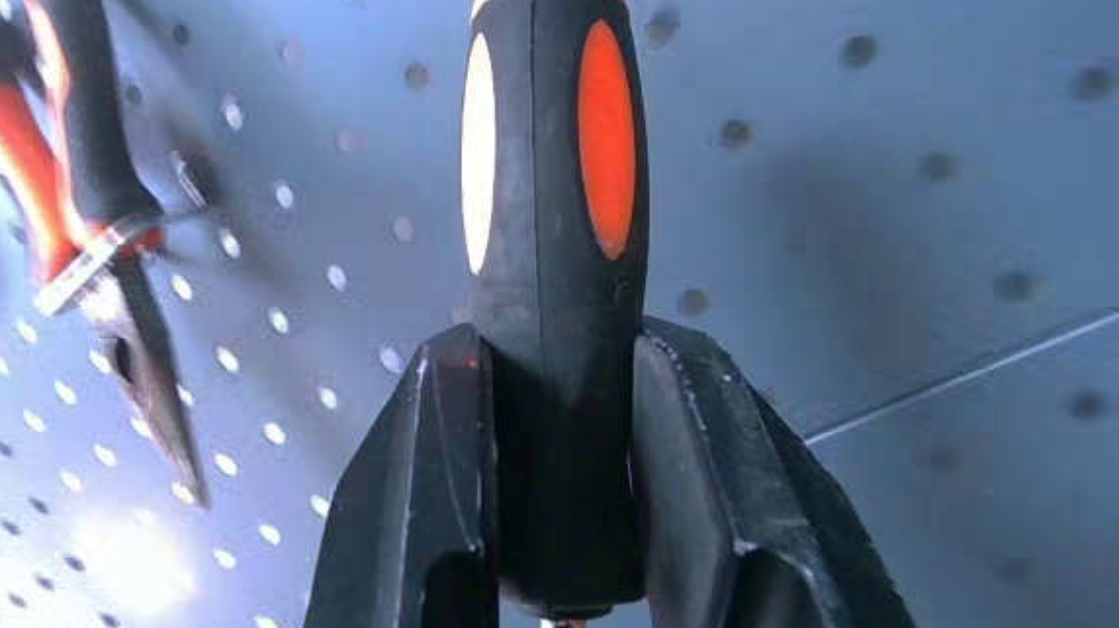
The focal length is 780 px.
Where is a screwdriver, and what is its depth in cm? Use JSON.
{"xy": [556, 177], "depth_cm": 8.8}
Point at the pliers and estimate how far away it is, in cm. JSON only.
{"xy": [87, 202], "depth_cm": 16.7}
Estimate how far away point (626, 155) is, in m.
0.091
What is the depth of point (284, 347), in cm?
19.4
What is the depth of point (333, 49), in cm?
16.3
